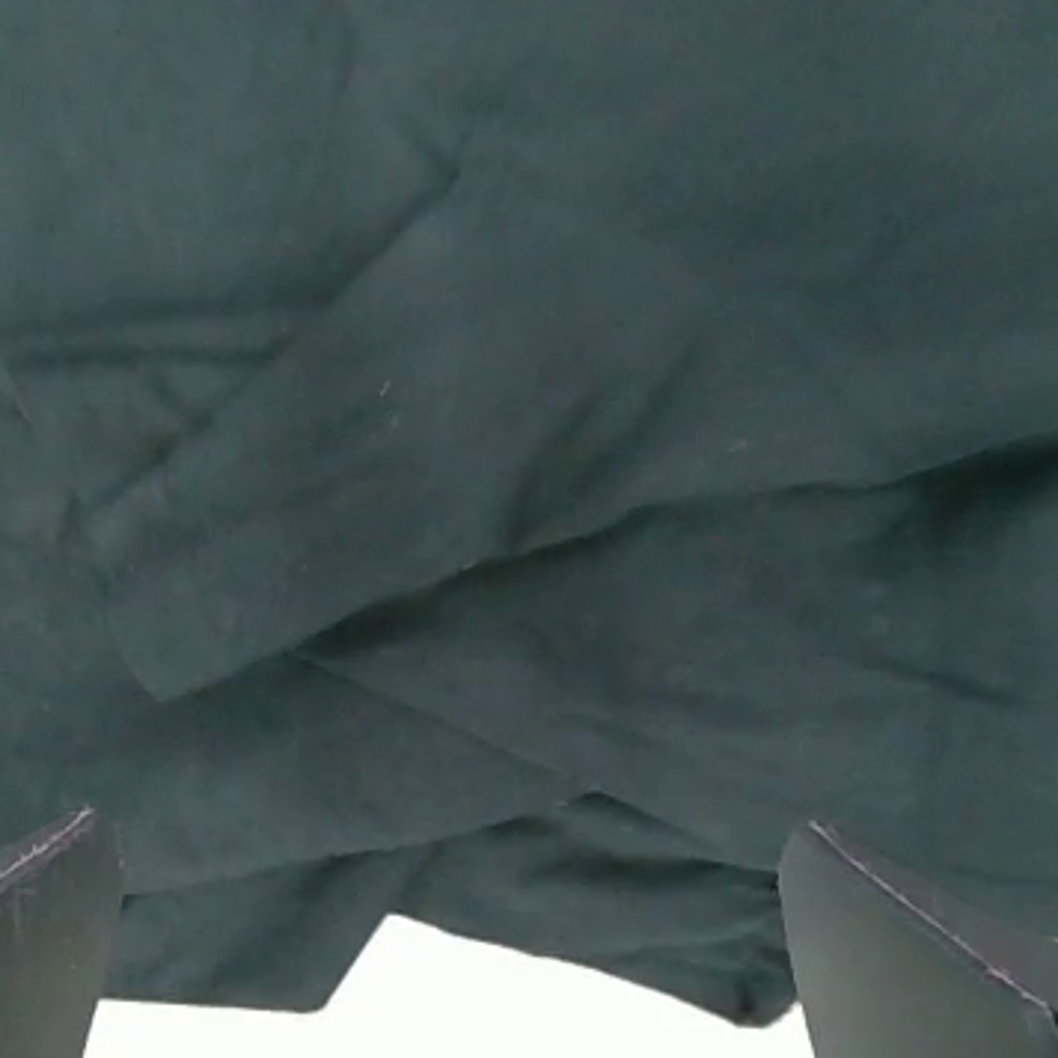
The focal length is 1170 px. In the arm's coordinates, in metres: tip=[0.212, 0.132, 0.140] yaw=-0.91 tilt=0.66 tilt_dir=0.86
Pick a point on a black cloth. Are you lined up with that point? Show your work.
Black cloth: at (476, 462)
Where the gripper would land if it went straight down: (526, 684)
Offset right in the picture ≈ -0.013 m
Offset up in the picture ≈ 0.045 m
Picture right, in the arm's axes = (cos(yaw), sin(yaw)) = (cos(-0.91), sin(-0.91)) = (0.614, -0.790)
Picture up, in the arm's axes = (-sin(yaw), cos(yaw)) = (0.790, 0.614)
Move = offset right × picture right + offset up × picture up = -0.013 × (0.614, -0.790) + 0.045 × (0.790, 0.614) = (0.028, 0.038) m
Goal = tip + move = (0.212, 0.132) + (0.028, 0.038) = (0.240, 0.170) m
Length of the move = √(0.028² + 0.038²) = 0.047 m
Lined up (within 0.02 m)? 0.047 ≥ 0.02, so no
